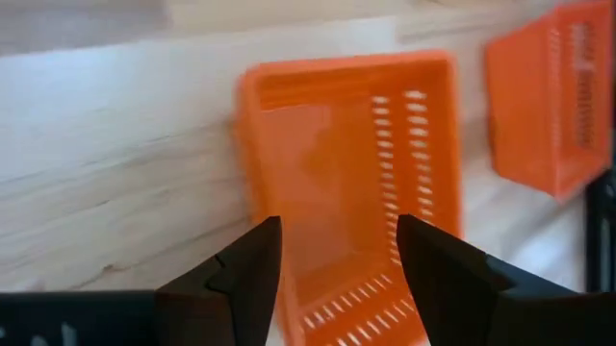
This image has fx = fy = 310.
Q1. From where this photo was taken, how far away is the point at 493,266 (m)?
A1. about 0.067 m

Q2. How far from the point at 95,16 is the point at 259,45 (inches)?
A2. about 3.0 in

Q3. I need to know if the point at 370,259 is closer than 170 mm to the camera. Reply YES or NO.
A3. NO

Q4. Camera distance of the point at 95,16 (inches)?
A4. about 5.3 in

